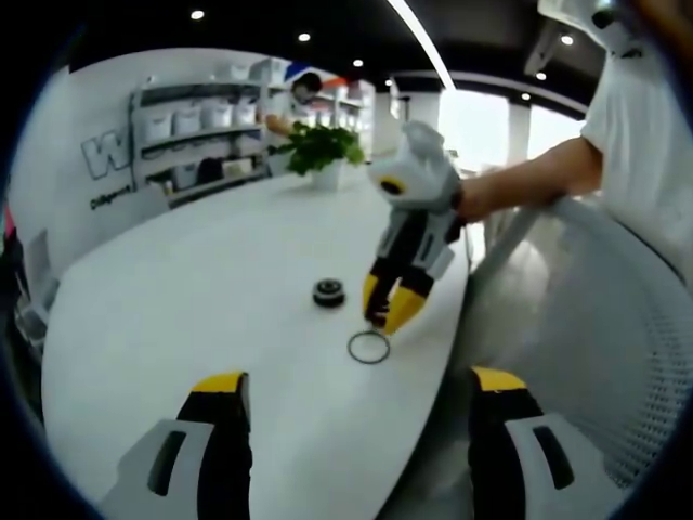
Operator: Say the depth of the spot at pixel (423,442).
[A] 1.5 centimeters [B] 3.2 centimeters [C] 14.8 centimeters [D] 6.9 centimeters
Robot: [C] 14.8 centimeters
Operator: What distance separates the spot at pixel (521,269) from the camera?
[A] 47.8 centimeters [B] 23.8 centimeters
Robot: [B] 23.8 centimeters
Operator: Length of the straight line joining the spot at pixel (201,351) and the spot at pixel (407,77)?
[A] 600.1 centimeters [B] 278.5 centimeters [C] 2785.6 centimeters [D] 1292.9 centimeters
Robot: [A] 600.1 centimeters
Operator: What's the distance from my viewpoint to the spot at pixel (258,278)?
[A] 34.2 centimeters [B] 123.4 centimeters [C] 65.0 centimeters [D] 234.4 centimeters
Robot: [A] 34.2 centimeters
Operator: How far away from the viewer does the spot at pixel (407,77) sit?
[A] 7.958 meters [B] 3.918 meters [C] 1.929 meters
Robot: [B] 3.918 meters
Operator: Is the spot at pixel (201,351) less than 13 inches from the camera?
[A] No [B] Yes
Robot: [B] Yes
